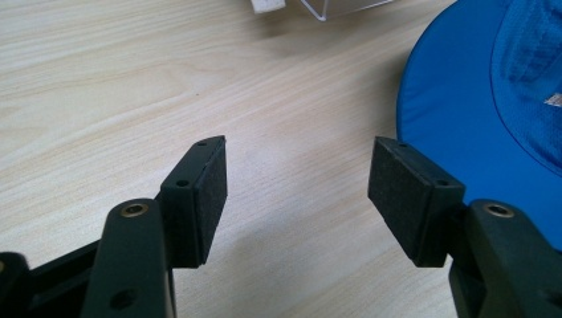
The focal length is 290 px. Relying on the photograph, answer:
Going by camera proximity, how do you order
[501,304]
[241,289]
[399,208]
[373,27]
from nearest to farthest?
[501,304] < [399,208] < [241,289] < [373,27]

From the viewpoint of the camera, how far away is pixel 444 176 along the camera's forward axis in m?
0.075

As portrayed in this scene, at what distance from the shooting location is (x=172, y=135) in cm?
15.2

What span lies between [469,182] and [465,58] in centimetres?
7.2

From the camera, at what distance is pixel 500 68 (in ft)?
0.526

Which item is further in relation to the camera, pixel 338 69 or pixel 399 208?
pixel 338 69

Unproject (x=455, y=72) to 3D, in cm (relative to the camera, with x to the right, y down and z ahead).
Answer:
(9.7, -4.8, 15.7)

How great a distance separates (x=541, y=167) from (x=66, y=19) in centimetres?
29.9

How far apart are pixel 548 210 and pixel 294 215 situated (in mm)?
107

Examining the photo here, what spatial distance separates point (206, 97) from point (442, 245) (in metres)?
0.138

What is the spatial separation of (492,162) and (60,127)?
0.226 meters

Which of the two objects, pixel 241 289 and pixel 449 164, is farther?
pixel 449 164

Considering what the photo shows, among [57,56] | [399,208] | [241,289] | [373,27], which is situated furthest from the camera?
[373,27]

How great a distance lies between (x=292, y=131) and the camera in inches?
6.19

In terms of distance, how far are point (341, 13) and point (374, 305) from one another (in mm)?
182

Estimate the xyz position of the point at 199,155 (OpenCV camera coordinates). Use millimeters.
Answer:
(-24, -1, 88)

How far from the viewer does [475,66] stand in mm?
158

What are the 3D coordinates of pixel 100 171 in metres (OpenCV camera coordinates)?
(-0.087, 0.006, 0.139)

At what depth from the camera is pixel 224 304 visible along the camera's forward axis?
0.112 meters

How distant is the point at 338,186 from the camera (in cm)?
14.2

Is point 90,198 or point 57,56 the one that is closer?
point 90,198

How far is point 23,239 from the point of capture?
12.1cm

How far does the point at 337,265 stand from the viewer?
12.2 centimetres
